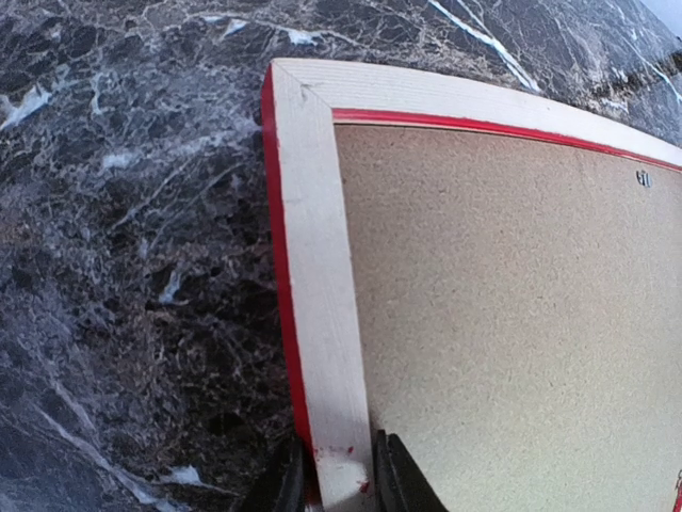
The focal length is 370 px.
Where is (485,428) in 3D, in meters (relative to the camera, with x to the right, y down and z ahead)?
(0.052, 0.058, 0.108)

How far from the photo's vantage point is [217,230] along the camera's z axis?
9.8 cm

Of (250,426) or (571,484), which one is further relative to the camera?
(571,484)

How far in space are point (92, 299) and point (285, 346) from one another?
5.5 centimetres

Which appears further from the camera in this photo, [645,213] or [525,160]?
[645,213]

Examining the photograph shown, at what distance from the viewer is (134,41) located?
93 millimetres

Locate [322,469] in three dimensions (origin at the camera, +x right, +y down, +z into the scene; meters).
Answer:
(-0.002, 0.054, 0.083)

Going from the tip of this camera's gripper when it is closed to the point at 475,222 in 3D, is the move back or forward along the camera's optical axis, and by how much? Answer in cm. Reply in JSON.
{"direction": "forward", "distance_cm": 2.3}

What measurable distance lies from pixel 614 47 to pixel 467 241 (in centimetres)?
25.3

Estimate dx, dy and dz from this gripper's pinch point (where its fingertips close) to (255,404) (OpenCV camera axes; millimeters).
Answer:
(-24, -12, 4)

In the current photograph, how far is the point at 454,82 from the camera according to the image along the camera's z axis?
0.368 feet

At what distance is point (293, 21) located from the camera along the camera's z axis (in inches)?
4.36

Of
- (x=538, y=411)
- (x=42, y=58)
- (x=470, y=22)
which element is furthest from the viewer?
(x=470, y=22)

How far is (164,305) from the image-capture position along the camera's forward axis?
0.091m

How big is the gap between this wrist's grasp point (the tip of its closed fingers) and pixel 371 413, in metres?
0.014

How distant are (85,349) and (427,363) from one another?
99 mm

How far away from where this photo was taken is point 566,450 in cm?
12.0

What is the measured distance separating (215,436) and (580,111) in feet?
0.651

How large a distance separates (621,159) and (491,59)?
9.6cm

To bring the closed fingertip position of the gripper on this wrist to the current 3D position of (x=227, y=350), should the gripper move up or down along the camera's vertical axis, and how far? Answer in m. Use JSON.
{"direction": "up", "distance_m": 0.029}

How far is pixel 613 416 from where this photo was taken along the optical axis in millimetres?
132

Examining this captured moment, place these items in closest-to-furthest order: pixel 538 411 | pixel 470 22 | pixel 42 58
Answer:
pixel 42 58
pixel 538 411
pixel 470 22

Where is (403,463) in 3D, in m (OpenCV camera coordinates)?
(0.016, 0.047, 0.073)

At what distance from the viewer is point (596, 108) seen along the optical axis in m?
0.167

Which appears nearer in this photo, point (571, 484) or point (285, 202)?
point (285, 202)

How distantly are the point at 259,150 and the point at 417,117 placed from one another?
0.050 metres

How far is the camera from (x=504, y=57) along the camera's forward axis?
143 mm
